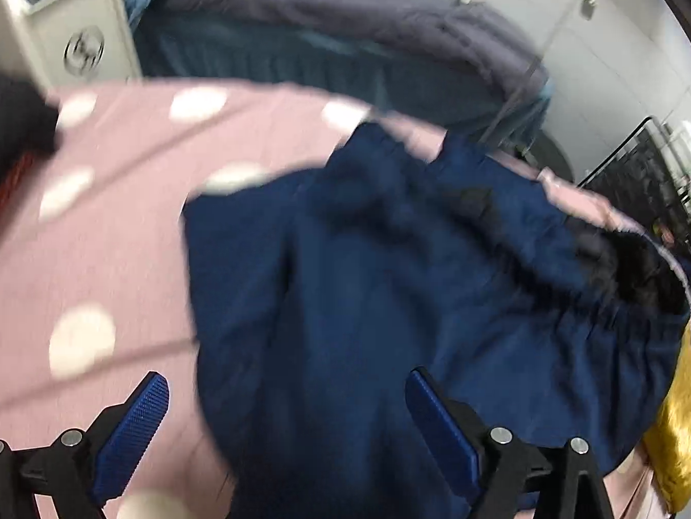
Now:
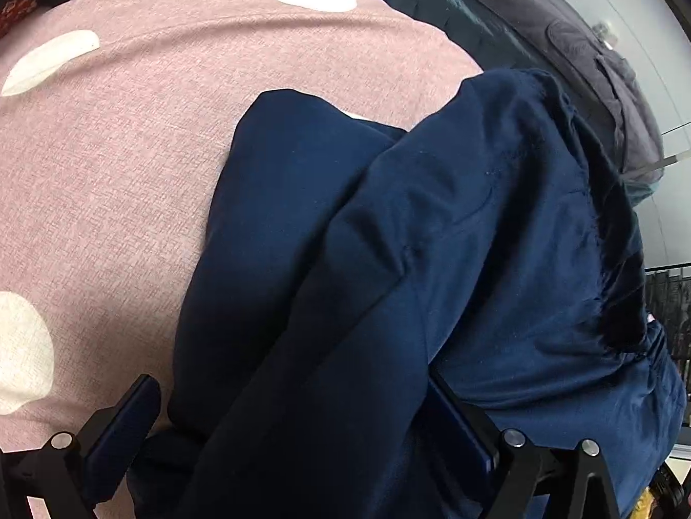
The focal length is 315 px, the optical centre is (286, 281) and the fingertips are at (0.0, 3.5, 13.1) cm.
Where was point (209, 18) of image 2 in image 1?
[146, 143]
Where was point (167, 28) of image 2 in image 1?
[124, 158]
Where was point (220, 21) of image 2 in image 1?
[152, 144]
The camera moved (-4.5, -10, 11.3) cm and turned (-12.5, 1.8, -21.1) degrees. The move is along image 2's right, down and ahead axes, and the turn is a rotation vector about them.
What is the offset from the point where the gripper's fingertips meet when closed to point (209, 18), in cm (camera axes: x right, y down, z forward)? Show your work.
In image 1: (146, 143)
Lens distortion: too large to triangulate
Depth by eye ≈ 14.4 cm
Right of the camera ≈ -4.9 cm
Down from the camera ≈ -16.8 cm
Offset = (right, down, depth) - fingertips = (-4.9, -16.8, 14.4) - (0.0, 3.5, 13.1) = (-4.9, -20.3, 1.3) cm
Between the fingers? no
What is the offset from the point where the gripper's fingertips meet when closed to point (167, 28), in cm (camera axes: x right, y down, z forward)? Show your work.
In image 1: (124, 158)
Lens distortion: too large to triangulate
Depth by eye ≈ 13.8 cm
Right of the camera ≈ -7.4 cm
Down from the camera ≈ -15.7 cm
Offset = (right, down, depth) - fingertips = (-7.4, -15.7, 13.8) - (0.0, 3.5, 13.1) = (-7.4, -19.2, 0.7) cm
Between the fingers? no
